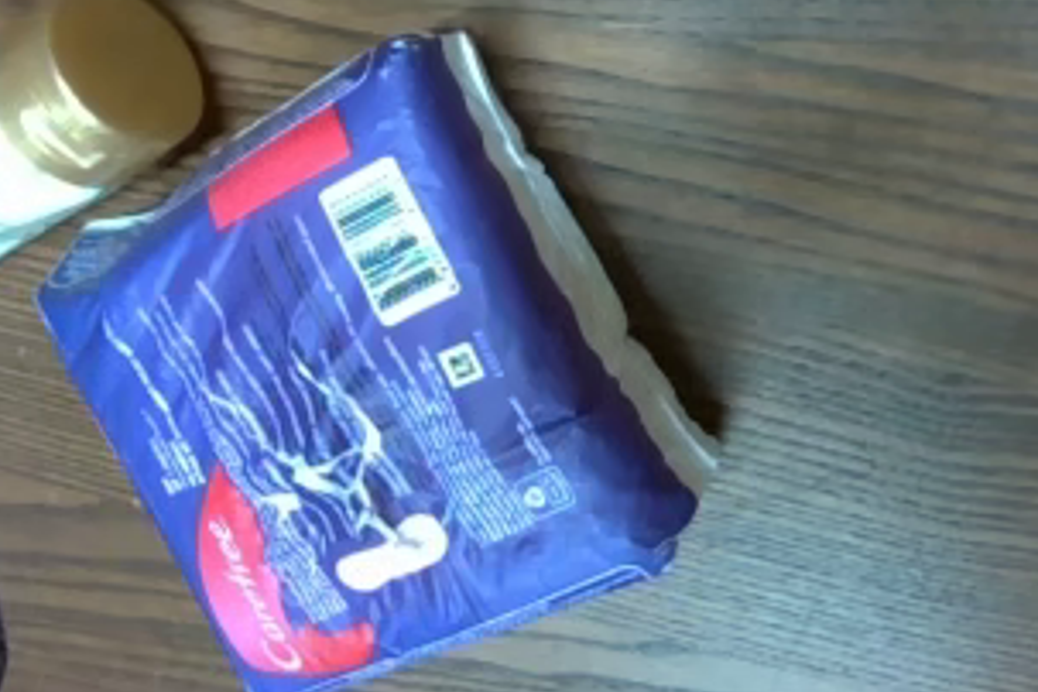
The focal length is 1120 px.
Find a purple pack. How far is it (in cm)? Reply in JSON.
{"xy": [412, 450], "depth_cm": 24.3}
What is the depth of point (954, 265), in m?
0.26
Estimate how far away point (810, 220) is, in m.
0.26
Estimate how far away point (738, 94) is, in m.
0.26
